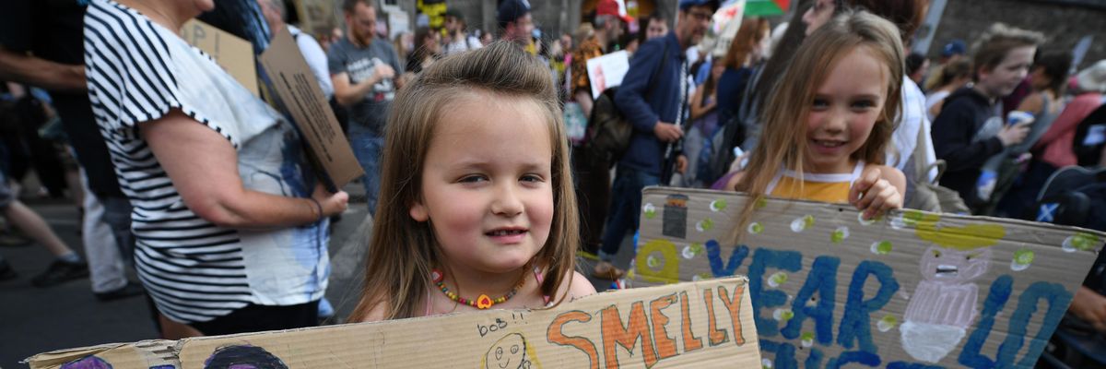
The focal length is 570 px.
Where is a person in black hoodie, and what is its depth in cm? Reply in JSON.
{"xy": [983, 110], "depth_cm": 176.3}
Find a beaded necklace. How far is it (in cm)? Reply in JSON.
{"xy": [479, 299], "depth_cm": 65.4}
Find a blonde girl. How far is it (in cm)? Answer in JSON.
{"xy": [474, 193], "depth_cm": 56.6}
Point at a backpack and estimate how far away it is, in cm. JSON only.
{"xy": [613, 123], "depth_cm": 180.4}
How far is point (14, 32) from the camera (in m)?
0.886
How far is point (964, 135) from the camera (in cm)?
173.4
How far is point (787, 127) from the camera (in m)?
0.879
